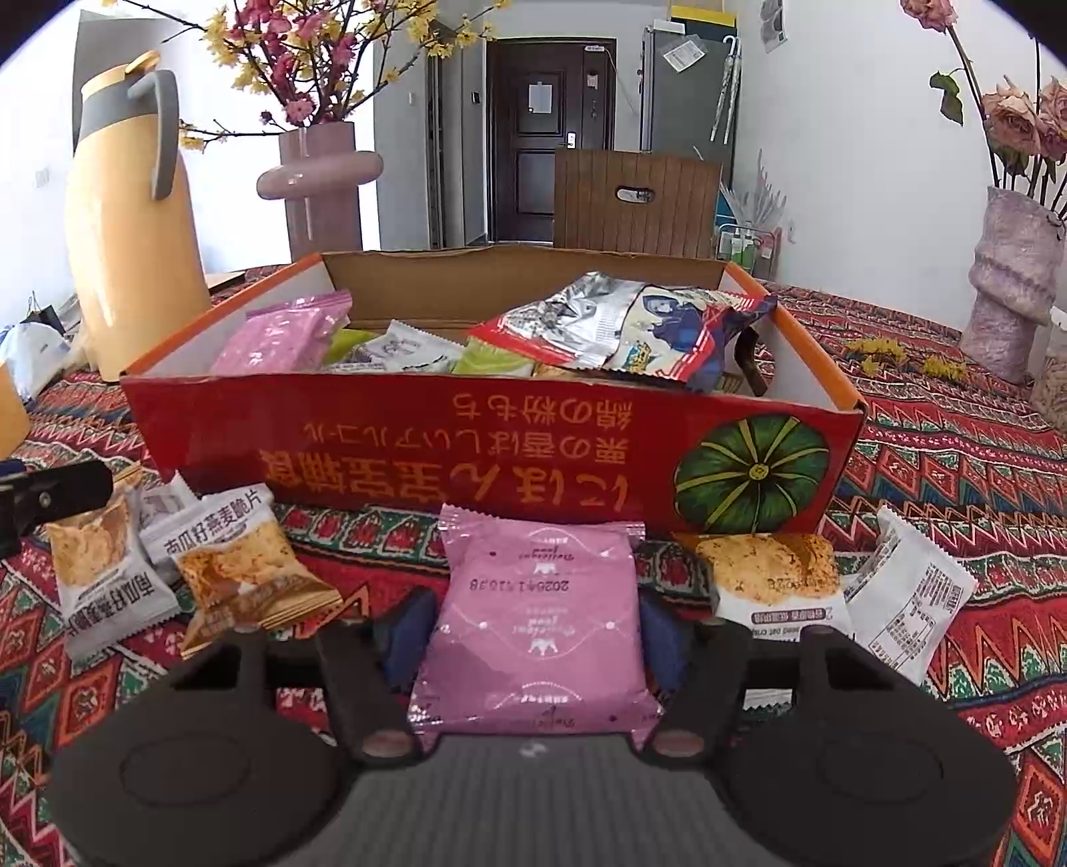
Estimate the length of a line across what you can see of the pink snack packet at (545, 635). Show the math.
Real size ~ 5.4 cm
Opposite edges: (436, 625), (640, 644)
Apparent size = sqrt((640 - 436)**2 + (644 - 625)**2) = 205 px
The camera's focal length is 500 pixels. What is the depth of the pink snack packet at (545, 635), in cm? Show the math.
Distance = focal length * real size / apparent size = 500 * 5.4 / 205 = 13.2 cm
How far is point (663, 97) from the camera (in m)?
2.162
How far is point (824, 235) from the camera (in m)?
1.235
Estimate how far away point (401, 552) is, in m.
0.189
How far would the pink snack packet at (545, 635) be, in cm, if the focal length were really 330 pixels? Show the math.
Distance = focal length * real size / apparent size = 330 * 5.4 / 205 = 8.7 cm
